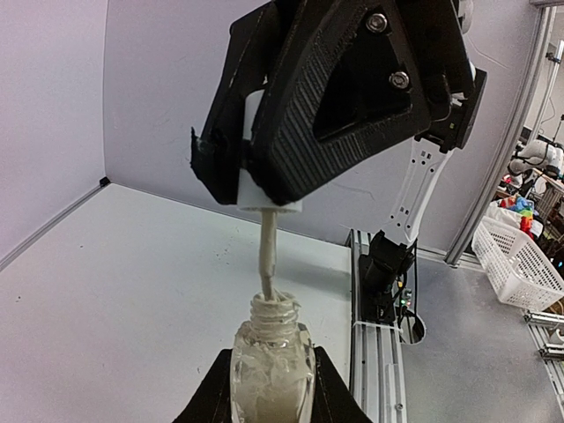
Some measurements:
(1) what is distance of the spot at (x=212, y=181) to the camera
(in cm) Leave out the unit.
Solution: 7.4
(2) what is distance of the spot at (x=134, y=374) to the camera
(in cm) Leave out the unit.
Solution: 36.2
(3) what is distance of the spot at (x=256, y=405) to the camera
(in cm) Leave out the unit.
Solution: 6.2
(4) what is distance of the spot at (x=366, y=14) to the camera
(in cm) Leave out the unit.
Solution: 7.9
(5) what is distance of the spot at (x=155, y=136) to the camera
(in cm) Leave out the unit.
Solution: 74.3
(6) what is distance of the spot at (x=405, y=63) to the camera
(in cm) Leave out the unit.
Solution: 8.9
